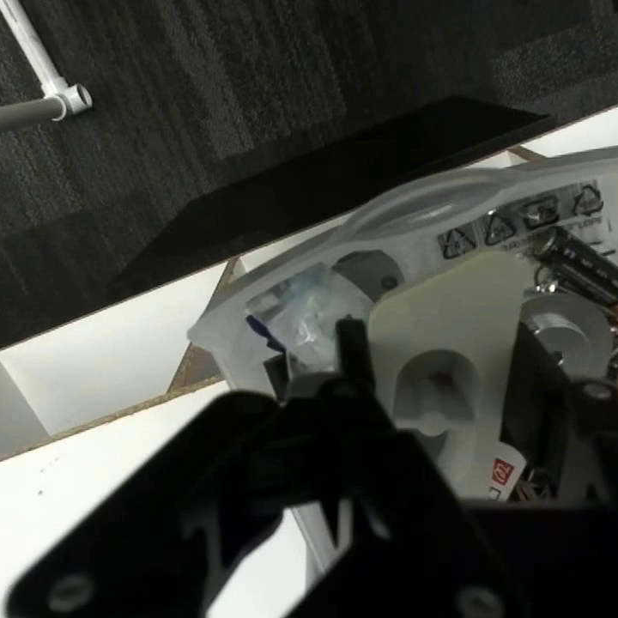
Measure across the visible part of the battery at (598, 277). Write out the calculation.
True span ≈ 1.4 cm
Edge pixels: (585, 297), (610, 261)
Apparent span = √((610 - 585)² + (297 - 261)²) = 44 px
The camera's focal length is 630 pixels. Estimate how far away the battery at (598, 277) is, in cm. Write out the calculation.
Depth = focal length · true span / apparent span = 630 · 1.4 / 44 = 20.0 cm
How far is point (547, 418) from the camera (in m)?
0.14
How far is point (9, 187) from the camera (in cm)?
113.7
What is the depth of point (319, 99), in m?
1.07
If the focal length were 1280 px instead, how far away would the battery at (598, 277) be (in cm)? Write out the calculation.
Depth = focal length · true span / apparent span = 1280 · 1.4 / 44 = 40.7 cm
